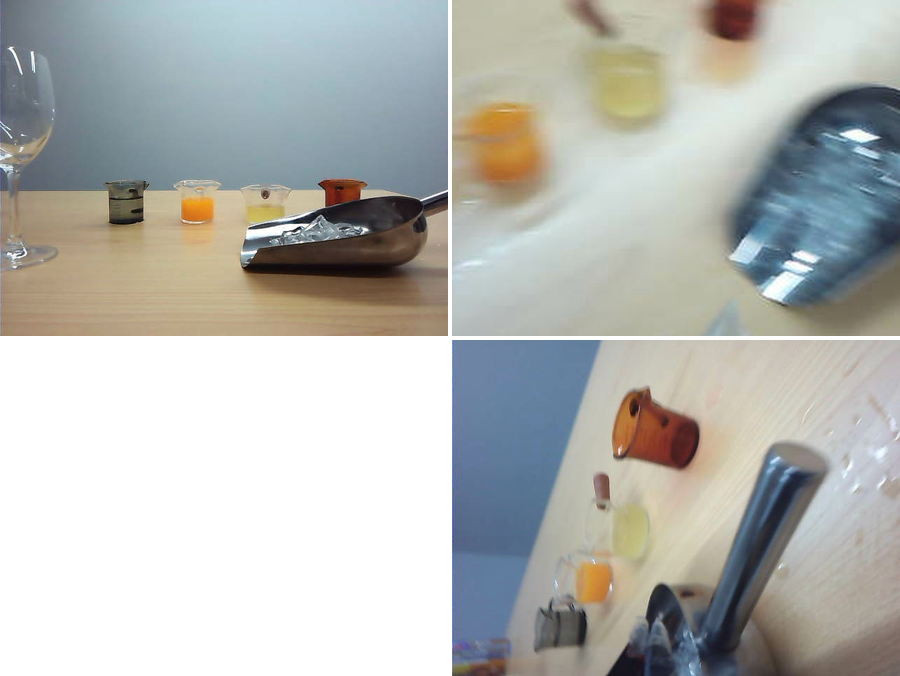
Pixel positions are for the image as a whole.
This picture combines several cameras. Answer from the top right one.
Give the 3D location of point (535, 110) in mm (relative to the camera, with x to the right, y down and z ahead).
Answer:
(-108, -45, 512)

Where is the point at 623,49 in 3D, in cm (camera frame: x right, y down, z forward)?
(-4.3, -9.6, 52.5)

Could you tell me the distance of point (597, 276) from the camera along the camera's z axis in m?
0.436

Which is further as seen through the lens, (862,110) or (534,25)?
(534,25)

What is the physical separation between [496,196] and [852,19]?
0.341m

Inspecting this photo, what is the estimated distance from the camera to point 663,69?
0.538 meters

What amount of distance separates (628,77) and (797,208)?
15.6 centimetres

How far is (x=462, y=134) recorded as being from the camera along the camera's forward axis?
49.8cm

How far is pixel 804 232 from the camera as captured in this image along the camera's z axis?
0.439 m

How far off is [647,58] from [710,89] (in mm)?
57

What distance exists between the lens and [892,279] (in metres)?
0.435

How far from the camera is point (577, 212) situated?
1.518ft

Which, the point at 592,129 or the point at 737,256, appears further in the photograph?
the point at 592,129

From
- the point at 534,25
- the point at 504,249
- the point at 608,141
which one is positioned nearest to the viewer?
the point at 504,249

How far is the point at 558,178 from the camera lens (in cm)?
47.8

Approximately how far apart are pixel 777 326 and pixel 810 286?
33mm

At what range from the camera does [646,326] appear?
418 millimetres

